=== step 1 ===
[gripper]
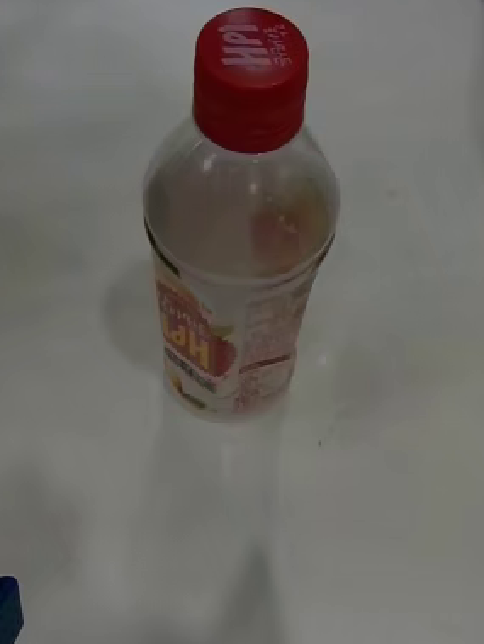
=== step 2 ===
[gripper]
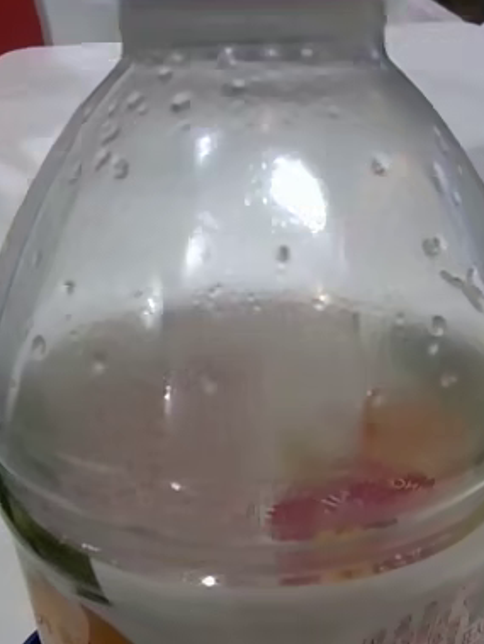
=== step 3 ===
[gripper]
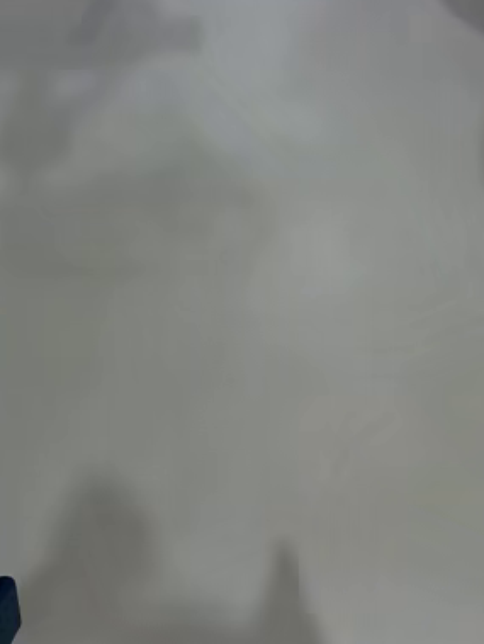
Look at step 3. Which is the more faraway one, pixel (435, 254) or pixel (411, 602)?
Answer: pixel (435, 254)
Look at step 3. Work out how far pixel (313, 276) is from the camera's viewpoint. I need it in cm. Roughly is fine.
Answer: around 45 cm
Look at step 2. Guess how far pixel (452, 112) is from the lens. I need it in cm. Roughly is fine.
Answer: around 61 cm
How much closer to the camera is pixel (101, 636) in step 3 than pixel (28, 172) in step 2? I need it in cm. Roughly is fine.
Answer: 19 cm
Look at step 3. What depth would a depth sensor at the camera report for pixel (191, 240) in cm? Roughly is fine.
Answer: around 46 cm
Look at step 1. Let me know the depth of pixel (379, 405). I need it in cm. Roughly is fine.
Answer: around 36 cm
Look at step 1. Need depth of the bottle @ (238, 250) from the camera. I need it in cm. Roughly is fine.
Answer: around 21 cm
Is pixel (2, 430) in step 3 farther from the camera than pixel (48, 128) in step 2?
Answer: no
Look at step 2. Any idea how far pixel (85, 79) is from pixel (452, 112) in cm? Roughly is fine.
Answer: around 37 cm
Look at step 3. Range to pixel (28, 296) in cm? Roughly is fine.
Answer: around 44 cm
